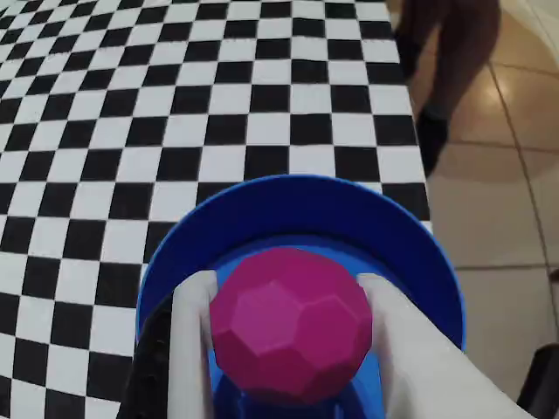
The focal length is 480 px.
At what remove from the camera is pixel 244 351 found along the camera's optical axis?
91 mm

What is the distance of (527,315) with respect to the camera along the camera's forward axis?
28.45 inches

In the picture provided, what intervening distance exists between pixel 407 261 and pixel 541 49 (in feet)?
3.970

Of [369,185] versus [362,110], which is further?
[362,110]

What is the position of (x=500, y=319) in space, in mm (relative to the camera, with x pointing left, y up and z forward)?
(-308, -186, 718)

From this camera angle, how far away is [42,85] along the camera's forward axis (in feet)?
0.775

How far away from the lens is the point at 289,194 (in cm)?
17.8

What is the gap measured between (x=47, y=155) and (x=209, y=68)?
101 mm

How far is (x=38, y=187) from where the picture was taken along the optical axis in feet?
0.655

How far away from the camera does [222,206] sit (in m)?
0.170

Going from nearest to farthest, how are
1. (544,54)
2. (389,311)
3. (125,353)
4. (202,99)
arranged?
(389,311) < (125,353) < (202,99) < (544,54)

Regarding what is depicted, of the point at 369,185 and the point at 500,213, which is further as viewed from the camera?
the point at 500,213

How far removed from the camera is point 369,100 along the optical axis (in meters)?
0.244

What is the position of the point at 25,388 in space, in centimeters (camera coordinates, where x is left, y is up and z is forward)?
(12.1, -7.6, 14.9)

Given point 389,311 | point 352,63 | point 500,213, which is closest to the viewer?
point 389,311

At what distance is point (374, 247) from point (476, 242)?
652mm

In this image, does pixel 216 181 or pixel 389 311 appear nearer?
pixel 389 311

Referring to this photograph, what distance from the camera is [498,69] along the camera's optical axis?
1.043 meters

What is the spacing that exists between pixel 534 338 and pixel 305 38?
659 millimetres

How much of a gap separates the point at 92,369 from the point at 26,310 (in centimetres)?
4.3

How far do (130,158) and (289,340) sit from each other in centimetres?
15.7

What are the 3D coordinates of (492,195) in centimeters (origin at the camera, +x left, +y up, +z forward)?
(-33.1, 2.1, 84.1)

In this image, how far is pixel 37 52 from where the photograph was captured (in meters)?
0.253
